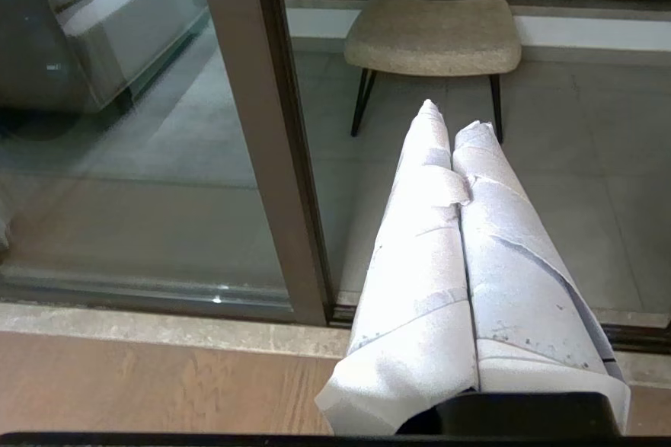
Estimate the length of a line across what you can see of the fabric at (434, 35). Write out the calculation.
True span: about 61.6 cm
Edge pixels: (348, 34), (518, 37)
Span in the image = sqrt((518 - 348)^2 + (37 - 34)^2) = 170 px
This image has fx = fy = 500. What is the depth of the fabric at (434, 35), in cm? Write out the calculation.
Distance from the camera = focal length * true span / span in the image = 500 * 61.6 / 170 = 181.2 cm
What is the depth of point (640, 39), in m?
2.35
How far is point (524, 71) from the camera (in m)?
2.25
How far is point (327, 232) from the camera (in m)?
1.62
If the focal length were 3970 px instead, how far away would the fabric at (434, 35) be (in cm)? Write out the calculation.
Distance from the camera = focal length * true span / span in the image = 3970 * 61.6 / 170 = 1438.5 cm
